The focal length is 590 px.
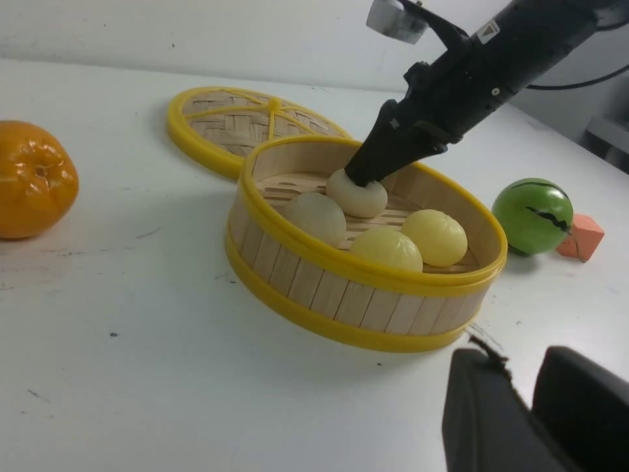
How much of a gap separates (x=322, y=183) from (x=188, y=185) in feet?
0.42

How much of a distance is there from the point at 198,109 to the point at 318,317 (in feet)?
1.10

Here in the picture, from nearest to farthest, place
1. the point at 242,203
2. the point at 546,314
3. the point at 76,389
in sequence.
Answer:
the point at 76,389
the point at 242,203
the point at 546,314

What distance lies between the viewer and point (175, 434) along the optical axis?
12.44 inches

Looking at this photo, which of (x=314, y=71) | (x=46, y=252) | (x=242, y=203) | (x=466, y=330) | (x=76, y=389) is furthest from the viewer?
(x=314, y=71)

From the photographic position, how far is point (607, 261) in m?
0.68

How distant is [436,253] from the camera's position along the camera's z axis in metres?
0.49

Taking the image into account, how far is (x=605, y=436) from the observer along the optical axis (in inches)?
3.63

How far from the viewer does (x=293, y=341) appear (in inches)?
16.11

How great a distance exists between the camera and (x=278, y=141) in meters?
0.53

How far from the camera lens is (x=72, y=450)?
11.38 inches

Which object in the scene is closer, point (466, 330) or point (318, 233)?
point (318, 233)

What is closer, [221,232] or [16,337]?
[16,337]

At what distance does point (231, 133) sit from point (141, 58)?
242 mm

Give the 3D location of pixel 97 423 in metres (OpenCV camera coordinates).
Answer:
(-0.114, 0.099, 0.306)

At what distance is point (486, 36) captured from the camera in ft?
1.42

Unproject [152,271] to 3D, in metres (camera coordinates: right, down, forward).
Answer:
(-0.118, 0.026, 0.426)

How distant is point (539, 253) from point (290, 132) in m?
0.29

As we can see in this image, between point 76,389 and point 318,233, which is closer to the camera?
point 76,389

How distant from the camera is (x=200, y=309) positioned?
0.41 m

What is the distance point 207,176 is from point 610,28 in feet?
1.16

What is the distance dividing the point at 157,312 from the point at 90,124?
0.29 m

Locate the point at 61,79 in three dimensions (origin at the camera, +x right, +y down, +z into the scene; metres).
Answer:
(-0.289, -0.179, 0.668)
